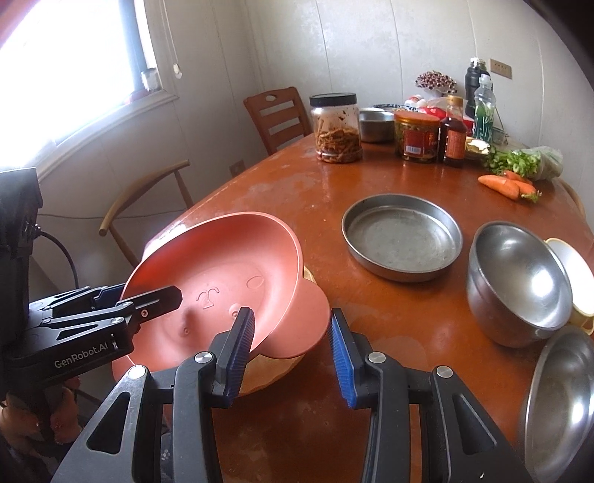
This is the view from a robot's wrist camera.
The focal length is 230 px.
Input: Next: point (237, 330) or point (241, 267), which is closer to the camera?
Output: Point (237, 330).
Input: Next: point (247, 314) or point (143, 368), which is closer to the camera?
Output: Point (143, 368).
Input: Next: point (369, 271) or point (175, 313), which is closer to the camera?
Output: Point (175, 313).
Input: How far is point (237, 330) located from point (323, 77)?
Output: 53.6 inches.
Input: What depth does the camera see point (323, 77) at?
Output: 38.9 inches.
